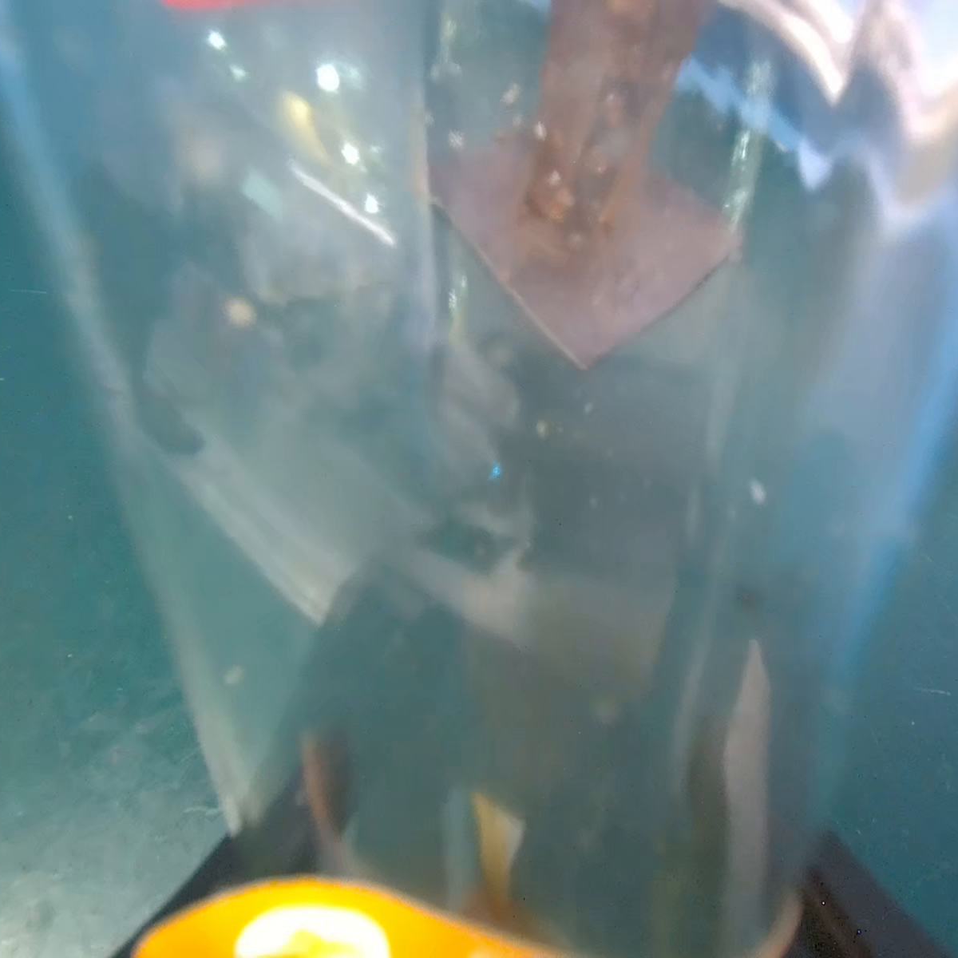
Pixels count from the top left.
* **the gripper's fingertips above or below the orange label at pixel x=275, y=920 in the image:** above
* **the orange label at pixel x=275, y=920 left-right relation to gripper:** left
